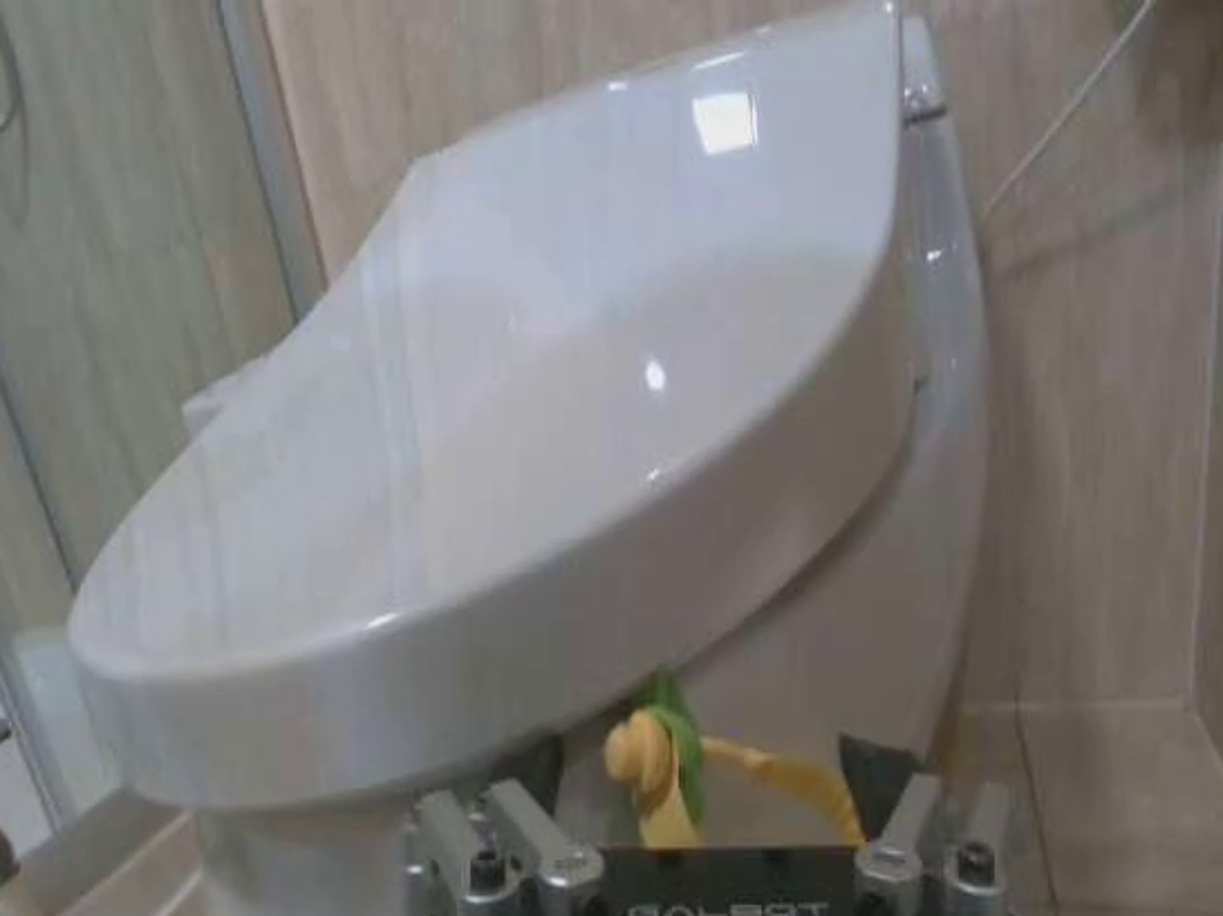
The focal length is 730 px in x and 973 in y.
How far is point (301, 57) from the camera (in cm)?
94.7
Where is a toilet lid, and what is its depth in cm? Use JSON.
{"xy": [585, 263], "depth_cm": 38.7}
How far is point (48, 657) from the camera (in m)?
0.72
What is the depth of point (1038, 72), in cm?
73.1
